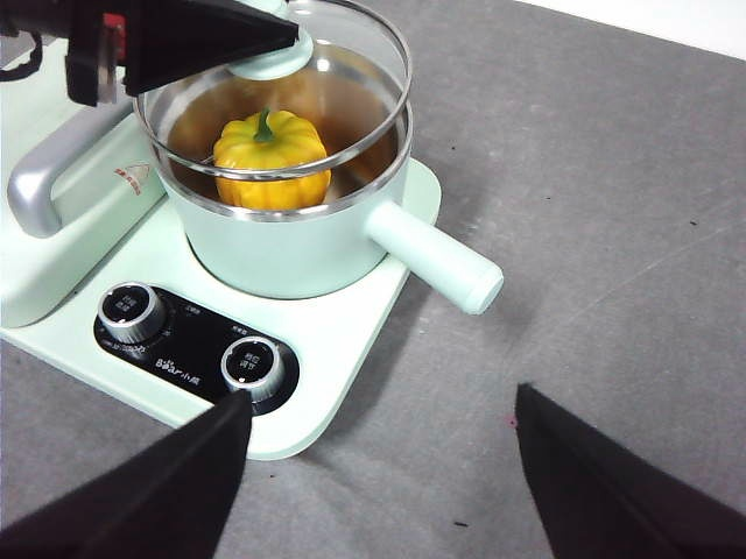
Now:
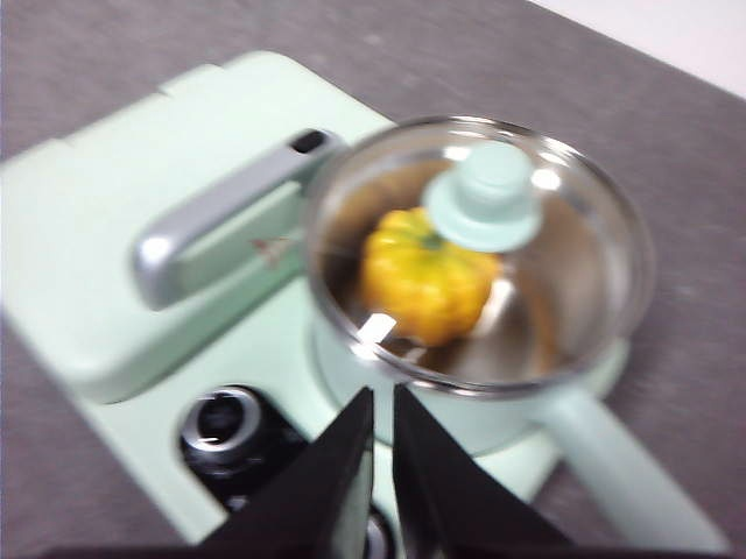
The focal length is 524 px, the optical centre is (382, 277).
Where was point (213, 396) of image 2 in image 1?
[114, 291]
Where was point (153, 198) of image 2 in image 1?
[17, 158]
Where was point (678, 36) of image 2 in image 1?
out of view
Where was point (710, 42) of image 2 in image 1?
out of view
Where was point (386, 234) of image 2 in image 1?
[226, 139]
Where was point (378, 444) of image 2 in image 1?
[264, 299]
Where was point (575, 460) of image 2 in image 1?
[397, 248]
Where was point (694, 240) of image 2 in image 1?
[494, 116]
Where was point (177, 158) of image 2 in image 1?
[30, 123]
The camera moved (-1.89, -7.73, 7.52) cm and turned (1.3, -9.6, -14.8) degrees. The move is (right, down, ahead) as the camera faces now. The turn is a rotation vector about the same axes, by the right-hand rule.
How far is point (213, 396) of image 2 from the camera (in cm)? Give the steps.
Match in image 1: (114, 291)
Lens distortion: small
With the camera's turn undone = (114, 291) rotated by (-1.3, 9.6, 14.8) degrees = (220, 248)
Disparity in y = 248 - 396 = -148 px
Pixels from centre = 248 - 277 = -29 px
Depth = (focal length × move down - pixels from centre × move ahead) / disparity = (524 × (-7.73) - (-29) × 7.52) / (-148) = (-4050.52 - (-218.08)) / (-148) = -3832.44 / (-148) = 25.9 cm
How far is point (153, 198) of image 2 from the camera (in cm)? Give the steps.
Match in image 1: (17, 158)
Lens distortion: small
With the camera's turn undone = (17, 158) rotated by (-1.3, 9.6, 14.8) degrees = (171, 110)
Disparity in y = 110 - 198 = -88 px
Pixels from centre = 110 - 277 = -167 px
Depth = (focal length × move down - pixels from centre × move ahead) / disparity = (524 × (-7.73) - (-167) × 7.52) / (-88) = (-4050.52 - (-1255.84)) / (-88) = -2794.68 / (-88) = 31.8 cm
